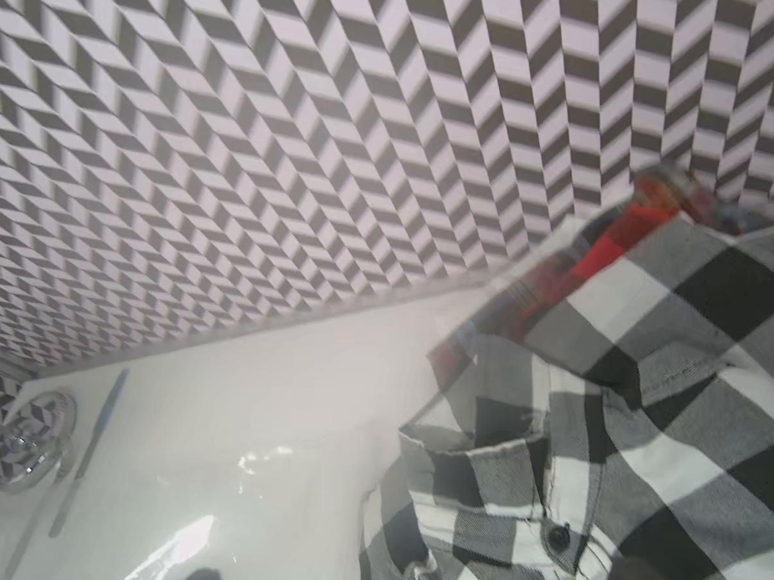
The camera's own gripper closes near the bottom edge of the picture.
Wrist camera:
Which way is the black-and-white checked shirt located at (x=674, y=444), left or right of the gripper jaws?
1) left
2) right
2
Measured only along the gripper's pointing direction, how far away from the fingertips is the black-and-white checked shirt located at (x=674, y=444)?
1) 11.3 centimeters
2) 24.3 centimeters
1
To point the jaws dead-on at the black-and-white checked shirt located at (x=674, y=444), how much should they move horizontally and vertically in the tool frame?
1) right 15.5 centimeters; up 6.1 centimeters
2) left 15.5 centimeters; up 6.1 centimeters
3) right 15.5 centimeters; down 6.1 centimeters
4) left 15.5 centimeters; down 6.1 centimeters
3
